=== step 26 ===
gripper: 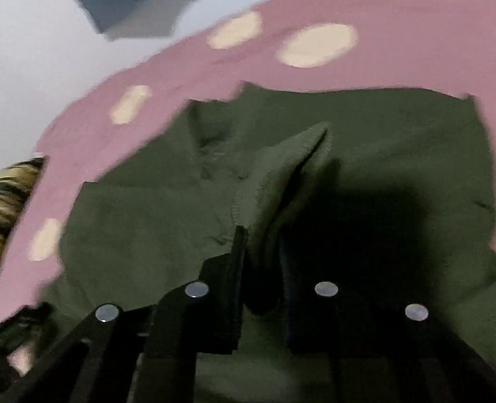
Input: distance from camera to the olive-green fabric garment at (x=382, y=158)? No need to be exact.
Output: Around 20 centimetres.
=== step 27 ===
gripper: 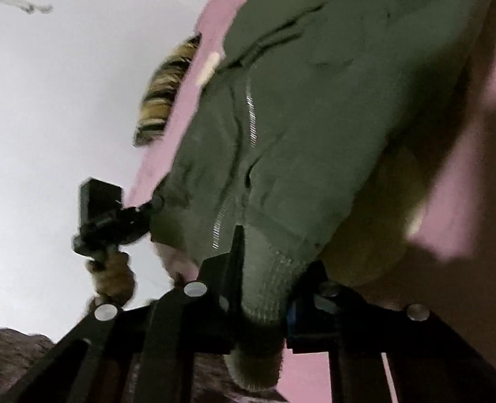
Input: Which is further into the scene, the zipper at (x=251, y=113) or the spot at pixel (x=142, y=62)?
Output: The spot at pixel (x=142, y=62).
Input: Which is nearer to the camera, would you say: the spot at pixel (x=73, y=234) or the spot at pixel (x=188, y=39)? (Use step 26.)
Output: That would be the spot at pixel (x=73, y=234).
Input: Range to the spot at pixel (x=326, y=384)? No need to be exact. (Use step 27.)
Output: Around 14 centimetres.
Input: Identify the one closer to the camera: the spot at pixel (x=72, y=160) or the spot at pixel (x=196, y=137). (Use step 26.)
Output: I'd say the spot at pixel (x=196, y=137).
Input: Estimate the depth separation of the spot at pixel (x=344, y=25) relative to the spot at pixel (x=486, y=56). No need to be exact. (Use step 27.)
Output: Around 8 centimetres deeper.
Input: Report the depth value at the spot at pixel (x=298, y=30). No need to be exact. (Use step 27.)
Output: I'd say 25 centimetres.
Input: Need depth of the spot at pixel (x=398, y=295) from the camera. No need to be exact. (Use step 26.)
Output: Close to 15 centimetres.
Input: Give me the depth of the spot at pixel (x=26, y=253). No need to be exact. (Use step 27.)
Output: 109 centimetres, roughly.
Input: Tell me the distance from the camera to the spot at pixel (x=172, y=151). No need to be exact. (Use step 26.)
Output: Around 37 centimetres.
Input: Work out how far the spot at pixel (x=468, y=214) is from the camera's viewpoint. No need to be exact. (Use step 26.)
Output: Maybe 14 centimetres.
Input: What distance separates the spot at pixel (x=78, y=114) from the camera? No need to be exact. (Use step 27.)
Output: Approximately 113 centimetres.
